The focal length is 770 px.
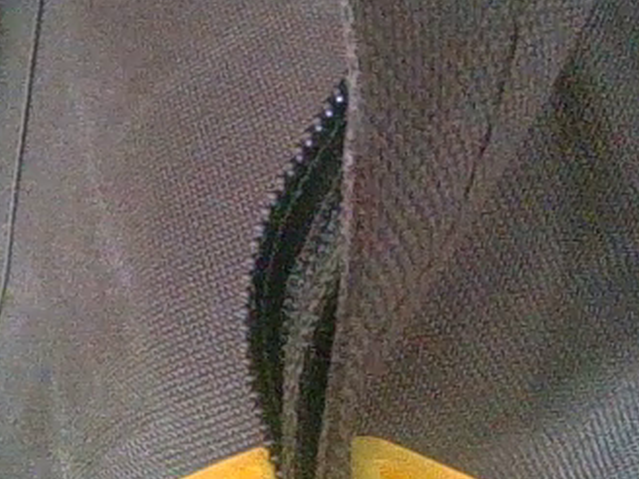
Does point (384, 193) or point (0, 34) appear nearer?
point (384, 193)

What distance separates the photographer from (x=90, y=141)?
203mm

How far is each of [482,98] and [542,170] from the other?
0.07 m

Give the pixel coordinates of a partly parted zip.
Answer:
(293,254)

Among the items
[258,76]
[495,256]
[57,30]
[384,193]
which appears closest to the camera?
[384,193]

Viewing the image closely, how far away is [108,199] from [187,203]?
34mm

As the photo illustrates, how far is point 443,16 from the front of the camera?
0.227 feet

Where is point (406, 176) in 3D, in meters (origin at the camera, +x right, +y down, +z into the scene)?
(0.008, -0.006, 0.073)

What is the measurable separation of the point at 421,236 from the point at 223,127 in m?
0.10

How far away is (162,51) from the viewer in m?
0.18

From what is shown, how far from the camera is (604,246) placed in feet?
0.46

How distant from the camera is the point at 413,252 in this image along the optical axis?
77mm

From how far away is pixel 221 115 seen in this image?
171mm

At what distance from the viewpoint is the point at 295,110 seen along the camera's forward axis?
15.7 cm

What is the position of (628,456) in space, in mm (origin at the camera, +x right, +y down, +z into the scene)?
(55, 38, 139)

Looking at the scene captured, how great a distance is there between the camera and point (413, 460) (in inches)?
3.31

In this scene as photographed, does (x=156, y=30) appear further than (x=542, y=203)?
Yes

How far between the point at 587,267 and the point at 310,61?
2.63 inches
